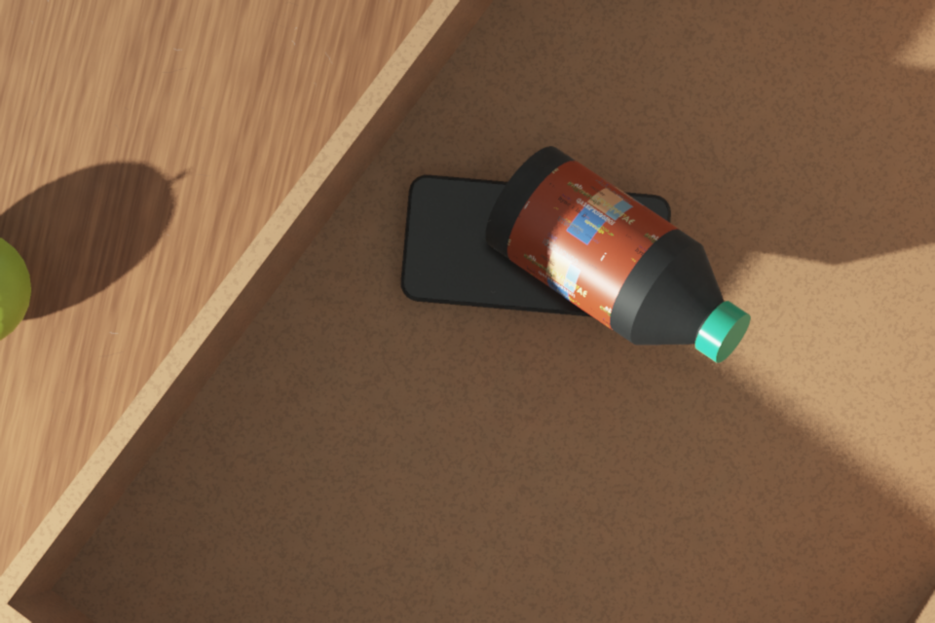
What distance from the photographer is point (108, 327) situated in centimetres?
175.1

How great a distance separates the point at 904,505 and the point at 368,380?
29.7 cm

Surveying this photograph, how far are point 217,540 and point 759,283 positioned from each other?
324mm

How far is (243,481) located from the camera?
1.744 m

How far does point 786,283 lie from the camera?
5.736 feet

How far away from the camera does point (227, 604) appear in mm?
1741

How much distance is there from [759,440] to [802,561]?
2.71 inches

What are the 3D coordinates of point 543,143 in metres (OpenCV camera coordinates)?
(0.041, -0.091, 1.752)

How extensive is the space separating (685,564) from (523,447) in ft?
0.352

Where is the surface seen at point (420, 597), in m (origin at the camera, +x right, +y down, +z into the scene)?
(-0.025, 0.154, 1.741)

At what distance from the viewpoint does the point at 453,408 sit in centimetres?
174.6

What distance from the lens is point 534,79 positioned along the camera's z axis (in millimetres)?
1753

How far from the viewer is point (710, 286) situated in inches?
65.49

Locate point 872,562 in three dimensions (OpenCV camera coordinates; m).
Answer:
(0.218, 0.135, 1.742)

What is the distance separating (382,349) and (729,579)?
224 millimetres

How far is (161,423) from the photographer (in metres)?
1.671

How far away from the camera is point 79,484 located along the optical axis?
1.577 meters

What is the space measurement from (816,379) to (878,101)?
0.154m
